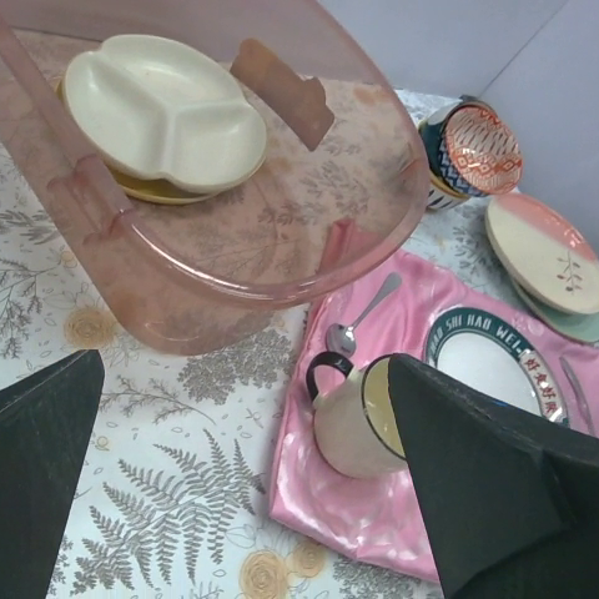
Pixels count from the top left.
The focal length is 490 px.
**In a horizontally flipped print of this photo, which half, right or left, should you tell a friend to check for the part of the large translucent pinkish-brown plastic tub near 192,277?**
Right

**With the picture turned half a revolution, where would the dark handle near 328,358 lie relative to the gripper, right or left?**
Left

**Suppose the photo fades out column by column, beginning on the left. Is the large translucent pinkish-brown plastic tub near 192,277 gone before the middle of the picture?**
Yes

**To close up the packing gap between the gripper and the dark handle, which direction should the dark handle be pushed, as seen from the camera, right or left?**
Left

